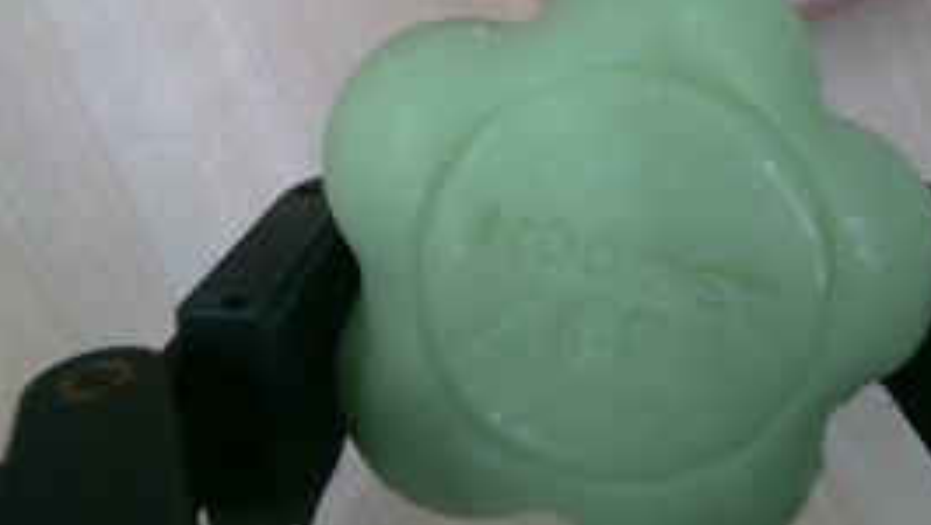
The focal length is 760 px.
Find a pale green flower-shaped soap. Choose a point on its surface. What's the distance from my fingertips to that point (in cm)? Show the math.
Where the fingertips would meet: pixel (600, 219), depth ≈ 11.2 cm
Pale green flower-shaped soap: pixel (649, 243), depth ≈ 6.8 cm
Ahead = object depth - fingertip depth = 6.8 - 11.2 = -4.4 cm
Right of the fingertips ≈ 0.1 cm
Down from the fingertips ≈ -0.1 cm
Distance = √(ahead² + right² + down²) = √((-4.4)² + 0.1² + (-0.1)²) = 4.4 cm
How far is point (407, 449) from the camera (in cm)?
7.5
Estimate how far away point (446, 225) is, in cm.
6.9
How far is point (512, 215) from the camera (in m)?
0.07
